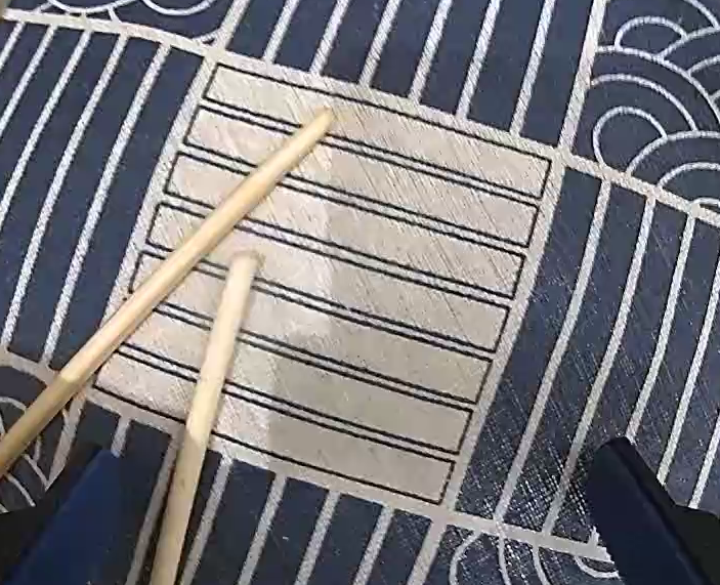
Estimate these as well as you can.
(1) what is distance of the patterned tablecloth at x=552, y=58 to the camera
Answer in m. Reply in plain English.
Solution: The depth is 0.12 m.
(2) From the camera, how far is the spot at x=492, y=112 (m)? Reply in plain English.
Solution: The camera is 0.12 m from the spot at x=492, y=112.
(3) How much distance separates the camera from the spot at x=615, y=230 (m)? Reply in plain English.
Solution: 0.12 m.
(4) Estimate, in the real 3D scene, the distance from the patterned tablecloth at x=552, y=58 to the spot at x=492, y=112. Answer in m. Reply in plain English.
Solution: Estimated: 0.02 m.
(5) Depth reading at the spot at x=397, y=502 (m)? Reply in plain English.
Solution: Maybe 0.12 m.
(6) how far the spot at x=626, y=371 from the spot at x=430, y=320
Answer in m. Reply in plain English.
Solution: My estimate is 0.04 m.
